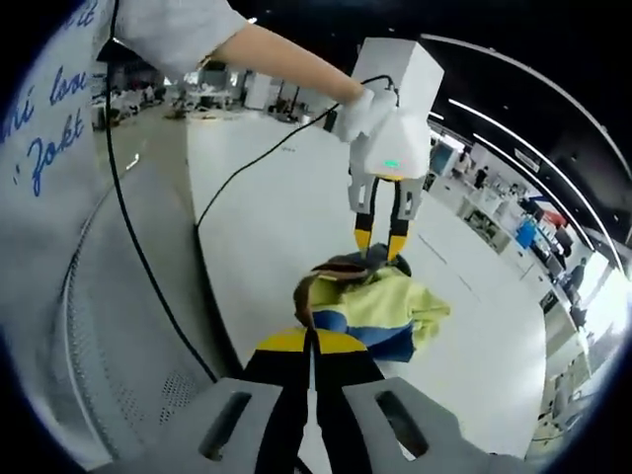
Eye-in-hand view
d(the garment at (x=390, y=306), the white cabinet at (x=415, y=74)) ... 11 ft.
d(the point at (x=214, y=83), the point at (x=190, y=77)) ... 3 ft.
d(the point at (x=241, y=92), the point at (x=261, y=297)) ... 23 ft.
